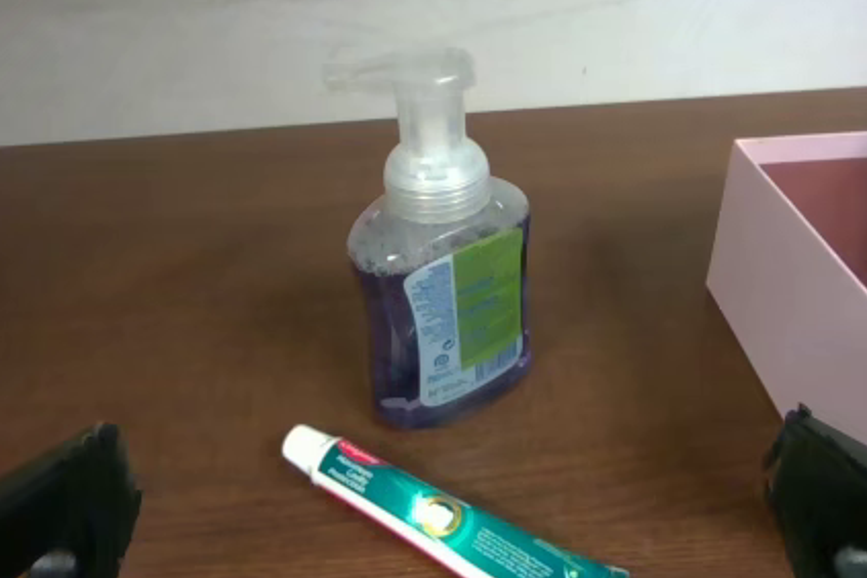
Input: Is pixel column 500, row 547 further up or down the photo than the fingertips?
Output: Pixel column 500, row 547 is further down in the photo.
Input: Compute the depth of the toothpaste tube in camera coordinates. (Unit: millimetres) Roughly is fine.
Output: The toothpaste tube sits about 240 mm away.
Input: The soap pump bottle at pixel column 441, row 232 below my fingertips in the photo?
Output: No.
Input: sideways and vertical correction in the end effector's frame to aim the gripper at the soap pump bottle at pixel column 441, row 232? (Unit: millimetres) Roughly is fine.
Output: The alignment correction needed for the soap pump bottle at pixel column 441, row 232 in the tool frame is 6 mm left and 45 mm down.
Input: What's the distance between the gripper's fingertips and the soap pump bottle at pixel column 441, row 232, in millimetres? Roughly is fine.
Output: The soap pump bottle at pixel column 441, row 232 is 163 mm away.
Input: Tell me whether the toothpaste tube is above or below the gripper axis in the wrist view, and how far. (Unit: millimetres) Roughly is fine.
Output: Should be 140 mm down.
